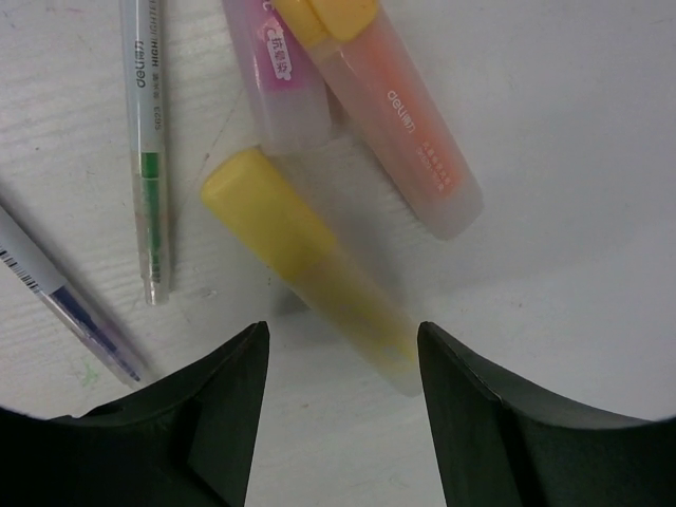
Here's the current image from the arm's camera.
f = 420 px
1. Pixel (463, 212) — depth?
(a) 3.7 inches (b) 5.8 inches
b
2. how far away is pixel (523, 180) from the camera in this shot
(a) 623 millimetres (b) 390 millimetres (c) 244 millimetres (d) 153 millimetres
d
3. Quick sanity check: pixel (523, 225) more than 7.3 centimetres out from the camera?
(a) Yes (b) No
a
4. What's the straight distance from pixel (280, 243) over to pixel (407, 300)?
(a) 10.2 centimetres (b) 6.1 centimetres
b
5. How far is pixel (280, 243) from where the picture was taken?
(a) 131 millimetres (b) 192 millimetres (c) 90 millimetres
a
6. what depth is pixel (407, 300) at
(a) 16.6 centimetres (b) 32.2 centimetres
a
